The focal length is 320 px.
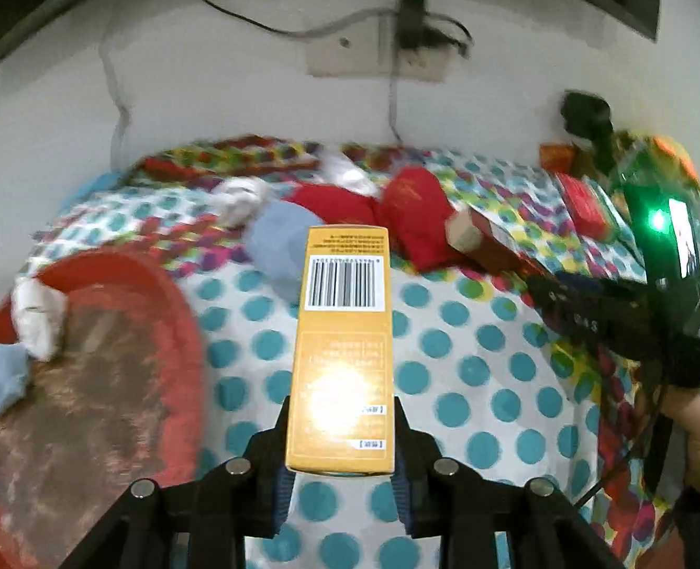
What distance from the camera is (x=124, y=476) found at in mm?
141

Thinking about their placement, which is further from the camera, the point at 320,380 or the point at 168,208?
the point at 168,208

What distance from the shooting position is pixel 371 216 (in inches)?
10.01

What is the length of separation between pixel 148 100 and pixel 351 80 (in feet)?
0.868

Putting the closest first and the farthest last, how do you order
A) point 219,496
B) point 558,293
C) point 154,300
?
point 219,496 < point 558,293 < point 154,300

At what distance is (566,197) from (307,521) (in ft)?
1.466

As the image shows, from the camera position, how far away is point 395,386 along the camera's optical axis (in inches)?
7.85

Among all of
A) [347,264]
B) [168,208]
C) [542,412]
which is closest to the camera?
[347,264]

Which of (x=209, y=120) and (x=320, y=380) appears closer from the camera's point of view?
(x=320, y=380)

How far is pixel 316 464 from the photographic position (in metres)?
0.073

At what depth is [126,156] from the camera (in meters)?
0.358

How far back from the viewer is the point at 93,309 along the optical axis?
232 millimetres

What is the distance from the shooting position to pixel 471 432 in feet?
0.580

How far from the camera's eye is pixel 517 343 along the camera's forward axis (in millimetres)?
222

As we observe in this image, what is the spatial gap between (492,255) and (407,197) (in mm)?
87

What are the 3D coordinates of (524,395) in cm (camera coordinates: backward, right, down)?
(-19.2, 12.4, 7.5)

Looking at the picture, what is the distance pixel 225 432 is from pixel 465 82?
466 mm

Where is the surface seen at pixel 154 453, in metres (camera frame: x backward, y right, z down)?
(-0.156, -0.125, 0.104)

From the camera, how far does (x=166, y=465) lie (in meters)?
0.152

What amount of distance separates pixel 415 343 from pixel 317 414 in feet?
0.498

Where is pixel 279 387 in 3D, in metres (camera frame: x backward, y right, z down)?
(-0.196, -0.046, 0.066)

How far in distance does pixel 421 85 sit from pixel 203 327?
0.379 m
